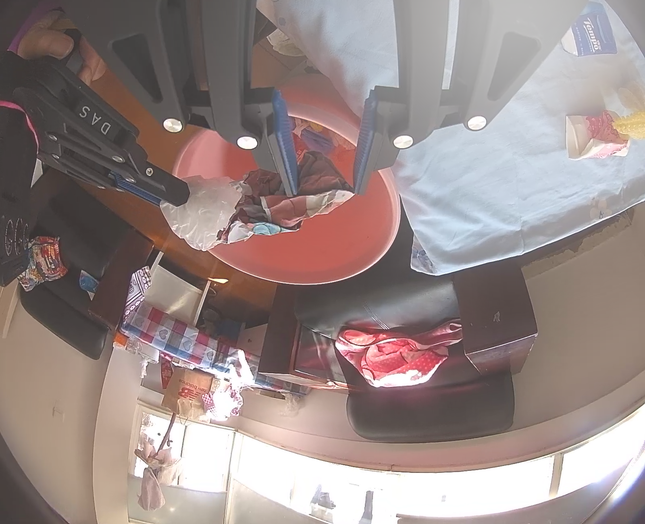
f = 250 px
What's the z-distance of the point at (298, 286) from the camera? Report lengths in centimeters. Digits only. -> 96.2
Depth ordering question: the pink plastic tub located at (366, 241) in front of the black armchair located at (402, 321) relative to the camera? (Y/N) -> Y
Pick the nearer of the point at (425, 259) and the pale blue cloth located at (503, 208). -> pale blue cloth located at (503, 208)
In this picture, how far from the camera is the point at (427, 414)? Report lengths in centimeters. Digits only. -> 82.8
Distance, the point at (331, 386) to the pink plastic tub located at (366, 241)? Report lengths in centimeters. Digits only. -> 87.3
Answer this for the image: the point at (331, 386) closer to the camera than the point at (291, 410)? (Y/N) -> Y
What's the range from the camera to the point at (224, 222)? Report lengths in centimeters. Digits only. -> 17.4
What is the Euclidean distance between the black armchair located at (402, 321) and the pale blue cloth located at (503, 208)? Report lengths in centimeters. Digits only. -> 59.0
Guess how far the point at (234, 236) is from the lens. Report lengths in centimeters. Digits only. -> 14.9
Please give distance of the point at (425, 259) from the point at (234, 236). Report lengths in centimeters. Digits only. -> 25.6
